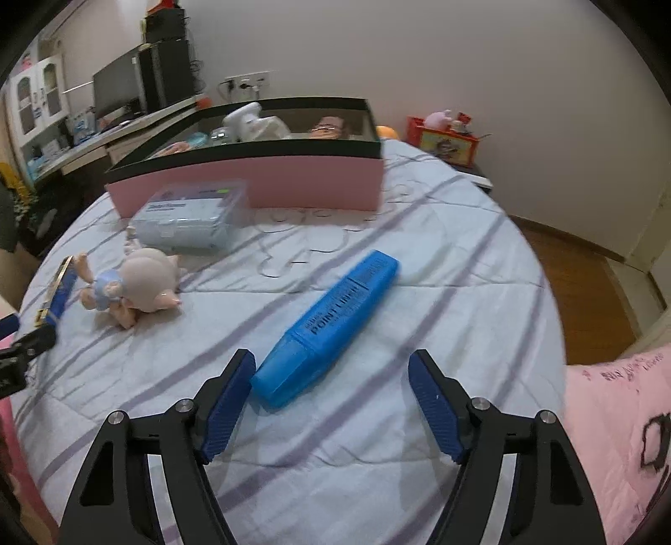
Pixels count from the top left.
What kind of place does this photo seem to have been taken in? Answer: It looks like a room in a home, with a cloth-covered table in front and a desk with electronics along the wall.
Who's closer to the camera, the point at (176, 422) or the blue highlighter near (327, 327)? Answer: point at (176, 422)
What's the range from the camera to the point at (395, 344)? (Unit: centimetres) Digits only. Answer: 12.4
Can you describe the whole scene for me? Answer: A gripper's dark jaws with blue pads reach over a cloth-covered table holding a blue pen-like item, a small pig figure, a clear plastic container and an open box of assorted things. Behind the table are a plain pale wall, a desk with a screen and a white cabinet. Part of a wooden floor and some pink fabric show on the right.
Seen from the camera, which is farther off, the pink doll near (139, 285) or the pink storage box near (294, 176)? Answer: pink storage box
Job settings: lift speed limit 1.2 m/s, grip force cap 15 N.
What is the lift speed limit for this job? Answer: The lift speed limit is 1.2 m/s.
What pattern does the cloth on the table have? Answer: The cloth is white with purplish-grey stripes.
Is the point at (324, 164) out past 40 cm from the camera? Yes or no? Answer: No
